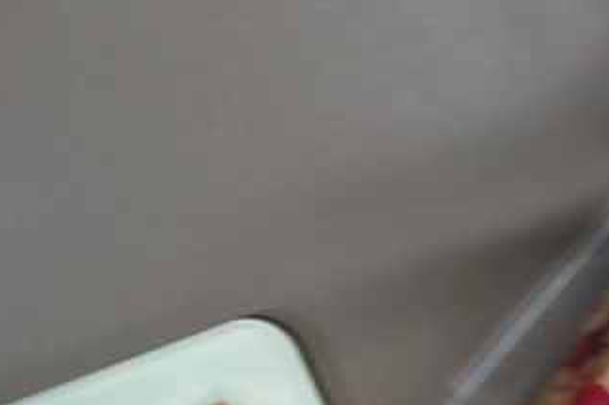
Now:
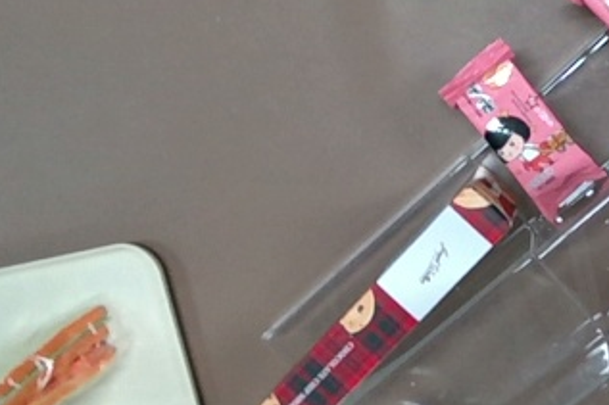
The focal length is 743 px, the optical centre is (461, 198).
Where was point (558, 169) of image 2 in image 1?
out of view
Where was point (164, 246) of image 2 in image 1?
[291, 314]
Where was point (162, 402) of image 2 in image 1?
out of view
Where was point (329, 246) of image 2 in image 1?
[514, 276]
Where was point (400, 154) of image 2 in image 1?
[594, 141]
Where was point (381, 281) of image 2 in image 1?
out of view
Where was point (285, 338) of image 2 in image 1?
out of view
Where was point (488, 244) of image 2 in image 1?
out of view
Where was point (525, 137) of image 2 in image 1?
out of view
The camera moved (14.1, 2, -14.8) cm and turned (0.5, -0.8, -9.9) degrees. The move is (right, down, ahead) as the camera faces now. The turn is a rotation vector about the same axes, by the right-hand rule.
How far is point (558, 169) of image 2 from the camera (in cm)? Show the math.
Match in image 1: out of view, so can't triangulate
Depth by eye ≈ 51.8 cm
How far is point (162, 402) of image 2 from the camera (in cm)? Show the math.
Match in image 1: out of view, so can't triangulate
Depth by eye ≈ 66.2 cm
